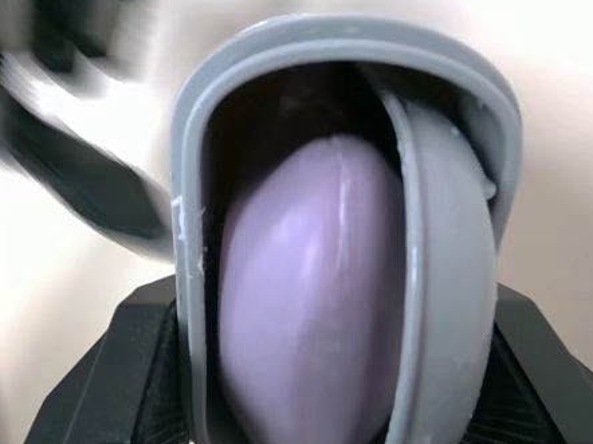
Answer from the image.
Seen from the camera, the spot at x=538, y=313 lies at a depth of 74 mm.
Going straight from the spot at x=244, y=279 to the spot at x=239, y=247 covers 4 mm.
The range from the camera to the spot at x=239, y=247 is 62 mm.
